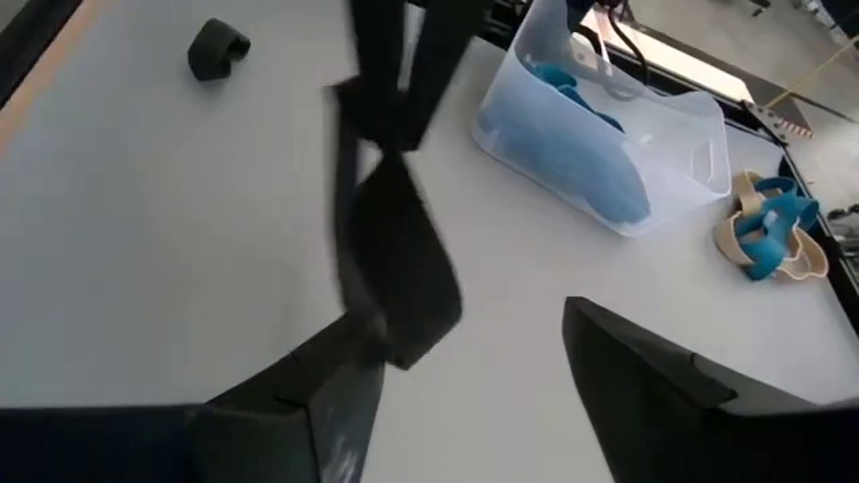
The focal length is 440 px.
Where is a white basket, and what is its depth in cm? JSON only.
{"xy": [648, 173], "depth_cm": 31.0}
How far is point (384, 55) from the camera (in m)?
0.070
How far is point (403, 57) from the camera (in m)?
0.071
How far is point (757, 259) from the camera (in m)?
0.407
